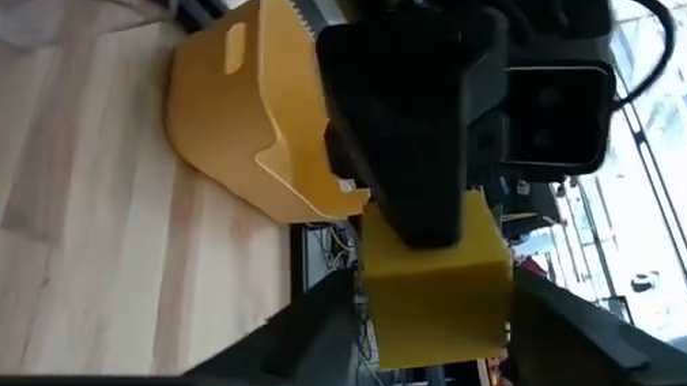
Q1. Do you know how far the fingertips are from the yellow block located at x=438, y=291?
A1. 0.4 inches from the fingertips.

